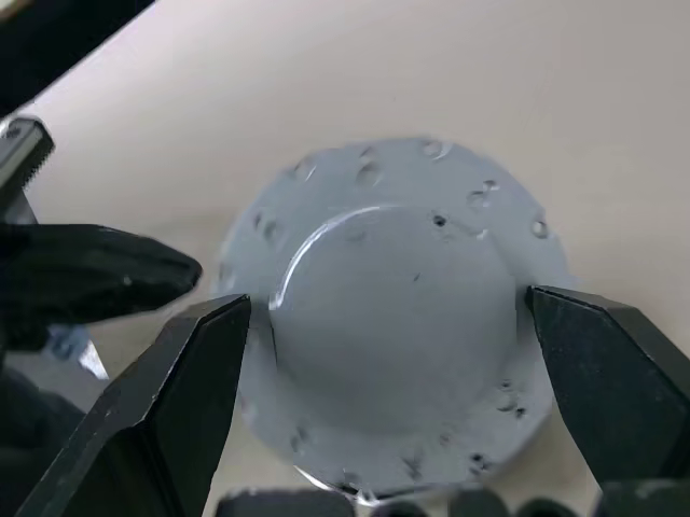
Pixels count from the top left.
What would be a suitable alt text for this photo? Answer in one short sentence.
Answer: A round, pale grey, speckled disc sits between two black gripper jaws above a beige surface.
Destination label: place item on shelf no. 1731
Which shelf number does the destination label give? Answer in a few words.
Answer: Shelf no. 1731
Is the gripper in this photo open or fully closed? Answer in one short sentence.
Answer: The gripper is open, with its two jaws apart on either side of a round object.
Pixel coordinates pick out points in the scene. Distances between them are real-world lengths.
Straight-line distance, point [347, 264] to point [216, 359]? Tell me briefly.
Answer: The distance from point [347, 264] to point [216, 359] is 0.036 metres.
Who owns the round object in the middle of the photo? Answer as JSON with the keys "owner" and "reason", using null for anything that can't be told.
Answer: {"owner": null, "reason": "The photo does not show who owns the object."}
